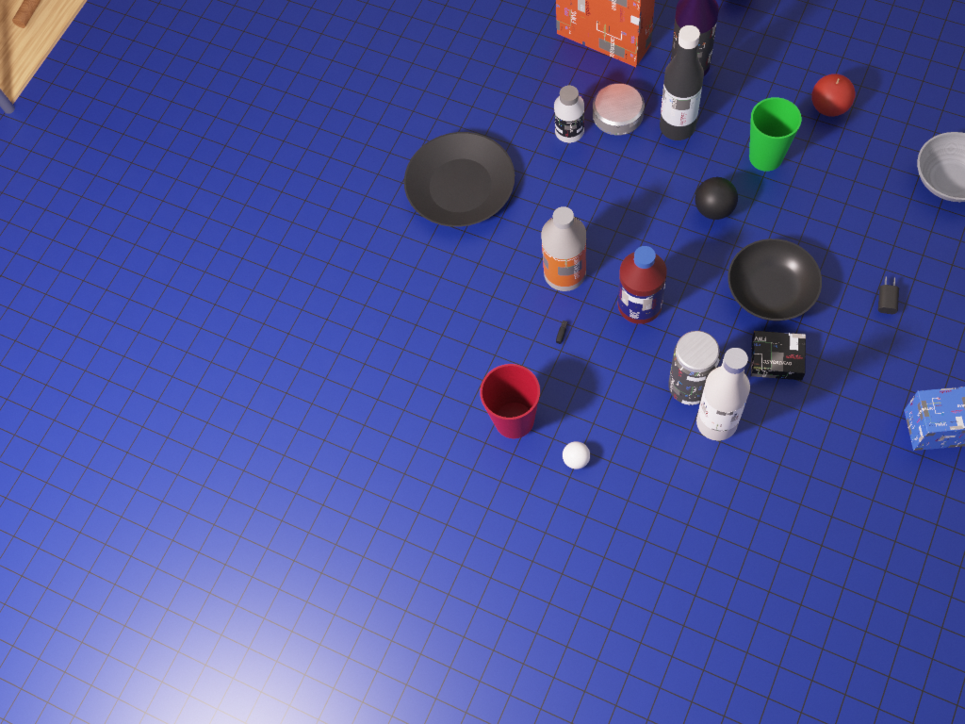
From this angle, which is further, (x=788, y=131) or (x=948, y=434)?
(x=788, y=131)

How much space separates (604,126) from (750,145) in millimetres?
239

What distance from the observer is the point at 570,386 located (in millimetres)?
1740

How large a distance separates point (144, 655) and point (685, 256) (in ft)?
3.295

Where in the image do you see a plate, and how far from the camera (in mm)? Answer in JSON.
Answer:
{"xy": [459, 179], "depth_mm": 1900}

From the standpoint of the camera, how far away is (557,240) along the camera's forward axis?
1.686 m

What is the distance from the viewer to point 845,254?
1.792 m

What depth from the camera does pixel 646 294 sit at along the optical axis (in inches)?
66.22

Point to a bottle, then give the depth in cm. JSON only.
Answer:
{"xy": [642, 286], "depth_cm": 166.9}

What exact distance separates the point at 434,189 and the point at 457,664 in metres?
0.768

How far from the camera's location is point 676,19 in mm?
1847

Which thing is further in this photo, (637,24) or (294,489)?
(637,24)

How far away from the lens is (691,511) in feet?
5.407

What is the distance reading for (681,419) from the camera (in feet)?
5.593

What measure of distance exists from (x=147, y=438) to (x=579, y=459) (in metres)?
0.661

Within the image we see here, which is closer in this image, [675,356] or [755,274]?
[675,356]

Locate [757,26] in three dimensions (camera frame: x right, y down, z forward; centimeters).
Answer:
(47.3, -57.7, 198.0)

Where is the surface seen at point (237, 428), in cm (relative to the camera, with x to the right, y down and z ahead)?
(-37.5, 10.1, 175.7)

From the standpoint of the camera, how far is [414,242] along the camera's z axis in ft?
6.113
